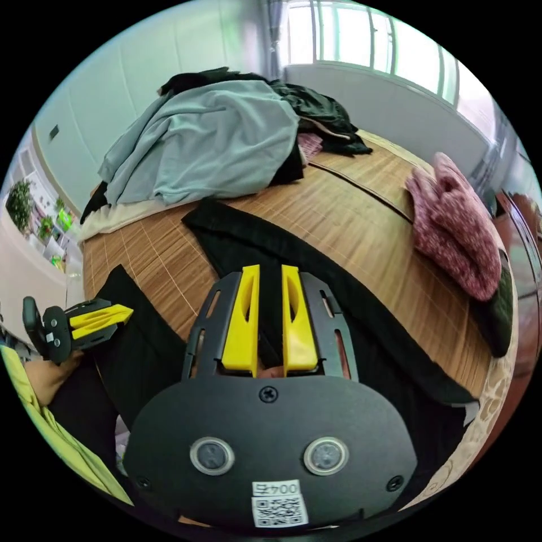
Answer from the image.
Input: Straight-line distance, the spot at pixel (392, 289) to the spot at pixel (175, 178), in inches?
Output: Estimated: 25.7 in.
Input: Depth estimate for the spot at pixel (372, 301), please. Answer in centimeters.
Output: Estimated at 25.9 cm.
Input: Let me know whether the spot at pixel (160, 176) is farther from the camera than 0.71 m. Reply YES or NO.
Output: NO
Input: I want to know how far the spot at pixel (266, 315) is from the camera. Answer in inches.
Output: It's 10.3 in away.
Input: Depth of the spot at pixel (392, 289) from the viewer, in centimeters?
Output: The camera is 28.1 cm from the spot at pixel (392, 289).
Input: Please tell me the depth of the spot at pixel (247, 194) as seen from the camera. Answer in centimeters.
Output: The camera is 41.9 cm from the spot at pixel (247, 194).
